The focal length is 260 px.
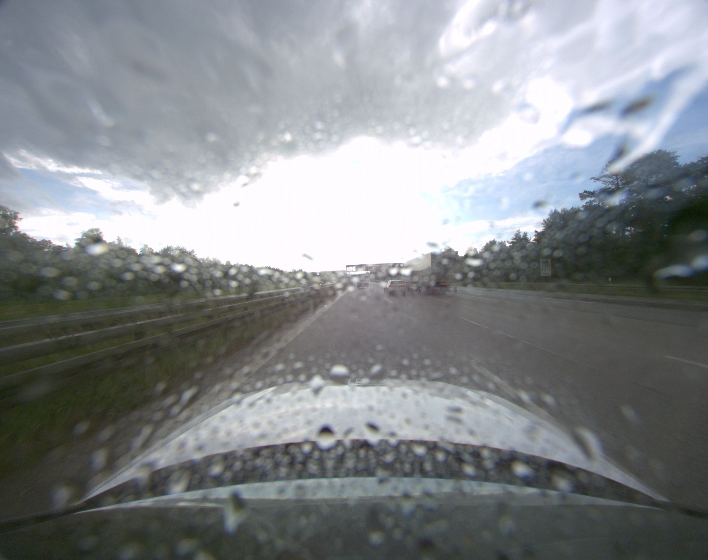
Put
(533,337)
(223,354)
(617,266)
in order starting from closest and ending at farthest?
(223,354) → (533,337) → (617,266)

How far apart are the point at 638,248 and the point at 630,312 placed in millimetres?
35121

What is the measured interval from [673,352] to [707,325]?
5046 millimetres

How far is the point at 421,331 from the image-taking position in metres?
7.85

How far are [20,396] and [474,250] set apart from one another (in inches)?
978

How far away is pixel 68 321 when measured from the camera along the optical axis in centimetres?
535

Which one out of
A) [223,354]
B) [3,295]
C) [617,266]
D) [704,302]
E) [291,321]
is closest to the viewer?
[223,354]

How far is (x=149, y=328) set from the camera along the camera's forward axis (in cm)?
440

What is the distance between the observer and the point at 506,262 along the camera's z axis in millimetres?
64585

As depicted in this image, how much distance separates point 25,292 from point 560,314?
69.2 m

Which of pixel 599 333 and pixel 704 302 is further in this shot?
pixel 704 302

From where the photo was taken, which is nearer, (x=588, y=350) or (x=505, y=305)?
(x=588, y=350)

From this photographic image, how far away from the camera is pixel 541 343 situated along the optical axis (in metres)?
6.23

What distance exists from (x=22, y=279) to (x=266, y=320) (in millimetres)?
54423

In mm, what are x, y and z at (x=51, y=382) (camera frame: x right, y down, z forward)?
(-3320, 1105, 2862)

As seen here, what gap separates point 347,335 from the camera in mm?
7427

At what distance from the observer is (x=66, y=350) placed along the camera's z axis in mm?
3225

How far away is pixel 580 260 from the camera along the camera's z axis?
42149 mm

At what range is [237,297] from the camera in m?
12.4

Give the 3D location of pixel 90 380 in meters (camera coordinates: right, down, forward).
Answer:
(-3.29, 1.23, 3.24)

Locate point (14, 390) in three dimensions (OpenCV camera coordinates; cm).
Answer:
(-328, 106, 253)

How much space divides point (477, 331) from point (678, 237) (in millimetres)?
32019

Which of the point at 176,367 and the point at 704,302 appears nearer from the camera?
the point at 176,367
